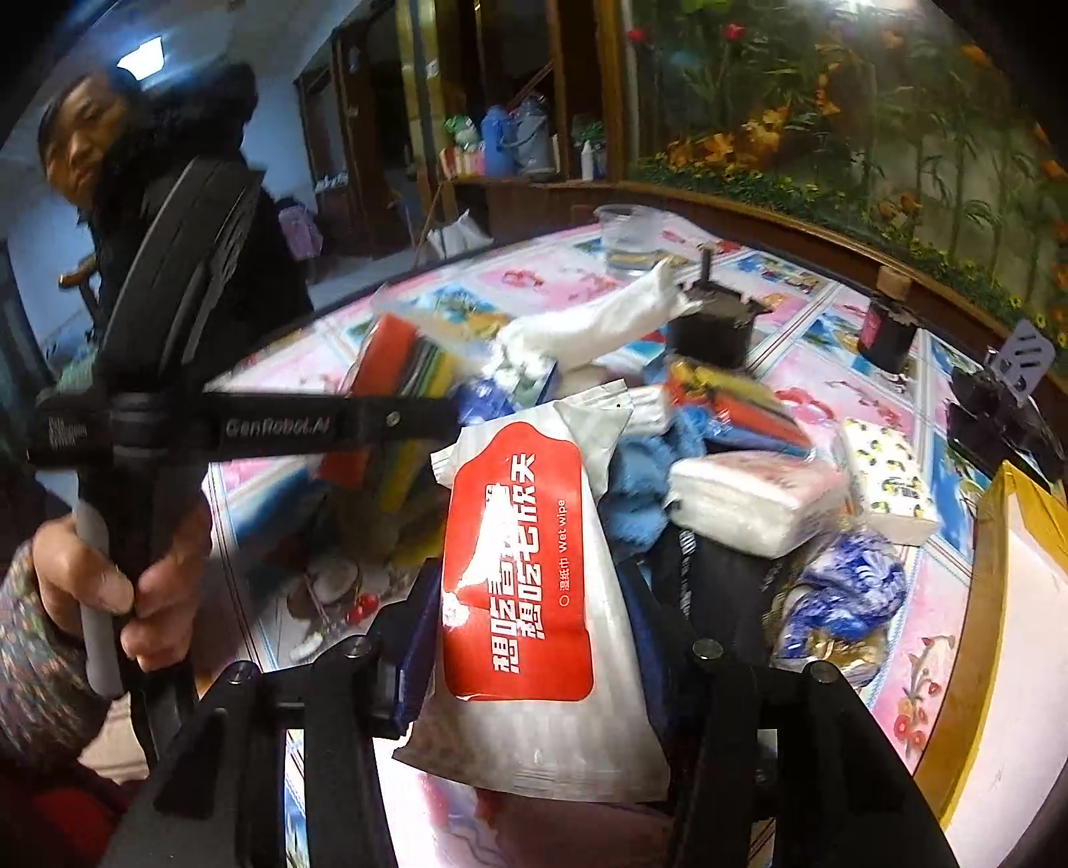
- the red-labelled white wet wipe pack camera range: 0.085 meters.
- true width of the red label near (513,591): 0.037 meters.
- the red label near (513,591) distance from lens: 0.099 meters.
